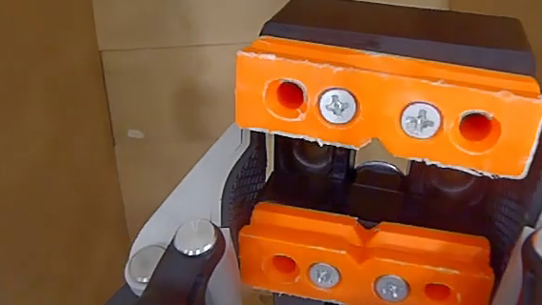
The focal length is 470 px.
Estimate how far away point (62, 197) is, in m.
0.232
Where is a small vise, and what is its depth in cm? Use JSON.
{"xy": [391, 108], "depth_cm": 8.3}
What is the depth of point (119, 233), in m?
0.297
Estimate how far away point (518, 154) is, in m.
0.080
